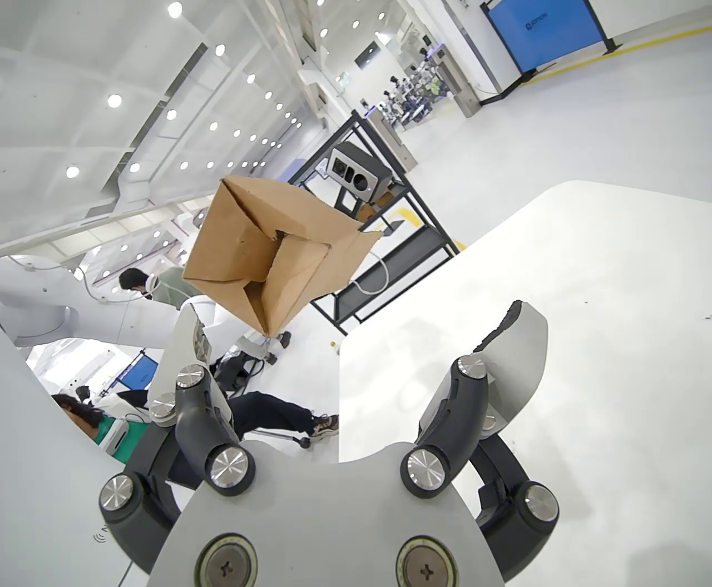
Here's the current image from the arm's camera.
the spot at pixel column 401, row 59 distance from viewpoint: 468 cm.
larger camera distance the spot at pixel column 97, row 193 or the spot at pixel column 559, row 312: The spot at pixel column 97, row 193.
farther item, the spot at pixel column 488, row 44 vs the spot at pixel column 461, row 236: The spot at pixel column 488, row 44.
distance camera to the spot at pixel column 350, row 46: 474 cm.
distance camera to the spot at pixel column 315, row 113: 528 cm.
